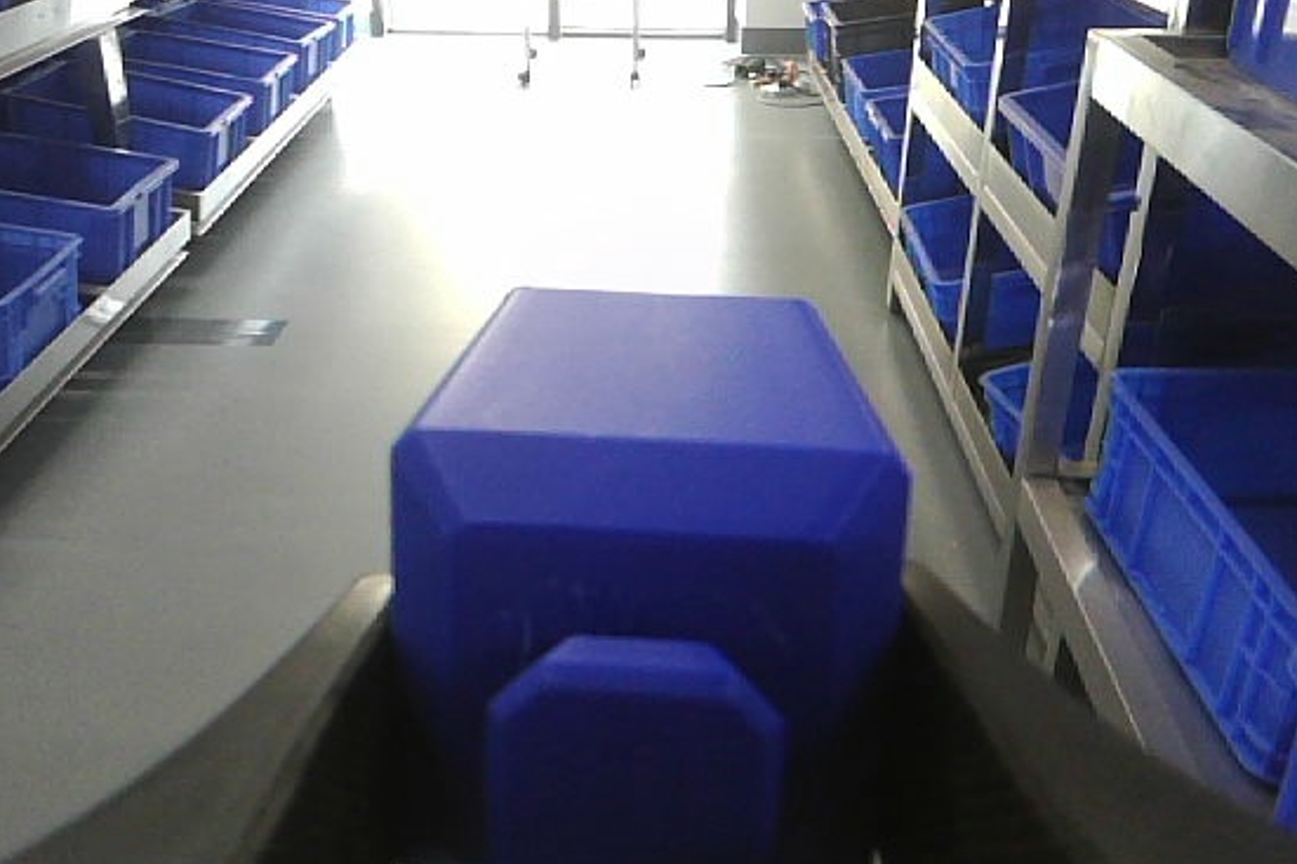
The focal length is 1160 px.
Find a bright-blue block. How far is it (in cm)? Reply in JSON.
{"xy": [646, 542], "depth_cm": 9.3}
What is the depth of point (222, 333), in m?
2.60
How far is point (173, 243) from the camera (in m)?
2.58
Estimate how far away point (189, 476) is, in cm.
205.0
